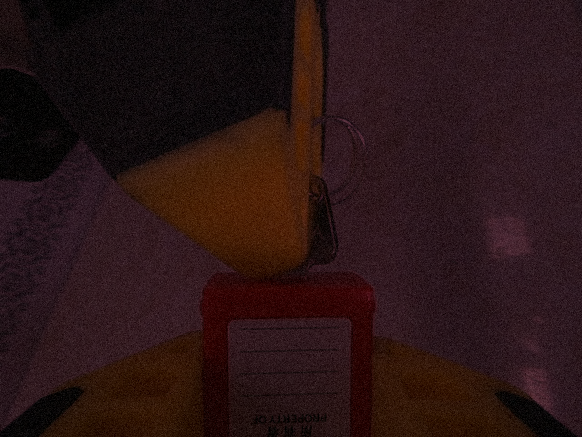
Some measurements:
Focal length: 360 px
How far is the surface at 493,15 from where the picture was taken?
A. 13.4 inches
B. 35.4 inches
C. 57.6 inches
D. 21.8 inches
A.
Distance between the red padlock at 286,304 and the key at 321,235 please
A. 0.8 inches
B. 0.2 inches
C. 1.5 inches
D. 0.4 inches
A.
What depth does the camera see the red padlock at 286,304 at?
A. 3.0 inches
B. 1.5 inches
A.
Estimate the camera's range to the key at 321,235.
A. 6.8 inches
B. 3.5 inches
B.
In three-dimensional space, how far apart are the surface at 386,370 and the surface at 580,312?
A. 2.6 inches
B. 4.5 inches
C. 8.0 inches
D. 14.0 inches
C.
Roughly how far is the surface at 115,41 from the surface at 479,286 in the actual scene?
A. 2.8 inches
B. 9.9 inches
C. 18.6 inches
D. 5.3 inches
B.
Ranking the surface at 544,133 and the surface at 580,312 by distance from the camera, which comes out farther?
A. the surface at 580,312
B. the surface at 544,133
B.
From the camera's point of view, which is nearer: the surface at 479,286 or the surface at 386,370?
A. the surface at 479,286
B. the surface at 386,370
B.
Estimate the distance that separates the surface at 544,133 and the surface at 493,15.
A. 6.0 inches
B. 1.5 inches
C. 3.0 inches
A.
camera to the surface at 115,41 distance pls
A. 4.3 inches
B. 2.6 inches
B.
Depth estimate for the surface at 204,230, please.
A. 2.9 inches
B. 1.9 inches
A.
